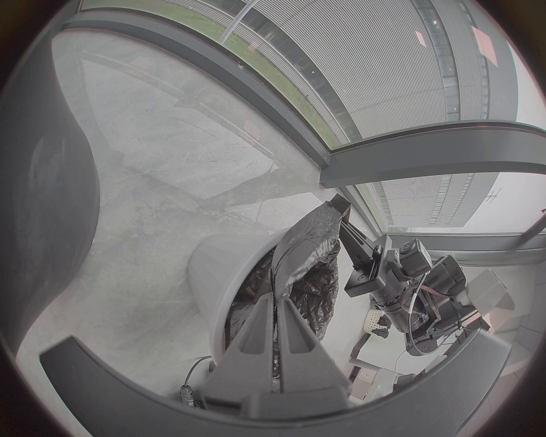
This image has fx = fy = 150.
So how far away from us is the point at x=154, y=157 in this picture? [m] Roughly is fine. ~0.24 meters.
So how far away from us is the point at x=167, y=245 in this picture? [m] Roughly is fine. ~0.26 meters.
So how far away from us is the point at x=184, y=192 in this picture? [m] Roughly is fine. ~0.29 meters.
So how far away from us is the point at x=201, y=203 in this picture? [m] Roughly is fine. ~0.31 meters.
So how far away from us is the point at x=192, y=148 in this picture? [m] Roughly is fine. ~0.29 meters.
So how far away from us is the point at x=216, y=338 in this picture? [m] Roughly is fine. ~0.10 meters.
